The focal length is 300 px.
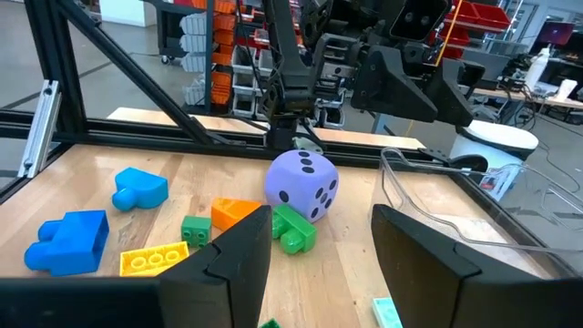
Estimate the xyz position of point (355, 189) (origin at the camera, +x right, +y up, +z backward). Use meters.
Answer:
(0.110, -0.041, -0.520)

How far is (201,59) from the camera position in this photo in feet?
7.802

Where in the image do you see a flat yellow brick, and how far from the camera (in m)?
(153, 261), 0.299 m

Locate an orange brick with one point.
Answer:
(236,212)

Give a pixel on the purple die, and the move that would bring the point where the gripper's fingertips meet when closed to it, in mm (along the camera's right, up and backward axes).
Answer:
(302, 185), offset (2, -7, -270)

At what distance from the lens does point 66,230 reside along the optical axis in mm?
297

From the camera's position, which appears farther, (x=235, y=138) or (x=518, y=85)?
(x=518, y=85)

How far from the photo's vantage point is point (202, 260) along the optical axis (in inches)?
2.53

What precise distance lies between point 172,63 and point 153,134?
11.815 ft

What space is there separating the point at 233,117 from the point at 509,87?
243.5 cm

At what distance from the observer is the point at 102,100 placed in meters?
2.507

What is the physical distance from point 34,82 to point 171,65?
4.708 feet

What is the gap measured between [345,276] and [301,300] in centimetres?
6.6

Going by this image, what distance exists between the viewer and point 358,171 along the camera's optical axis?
581 mm

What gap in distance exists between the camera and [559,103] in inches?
86.96

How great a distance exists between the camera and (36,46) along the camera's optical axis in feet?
1.384

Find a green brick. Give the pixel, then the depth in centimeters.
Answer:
[295, 227], 36.2 centimeters

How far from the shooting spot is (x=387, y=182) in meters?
0.376

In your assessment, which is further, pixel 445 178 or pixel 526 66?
pixel 526 66

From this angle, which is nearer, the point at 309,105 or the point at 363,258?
the point at 363,258

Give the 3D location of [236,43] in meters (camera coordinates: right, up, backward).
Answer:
(-0.437, 0.940, -2.250)
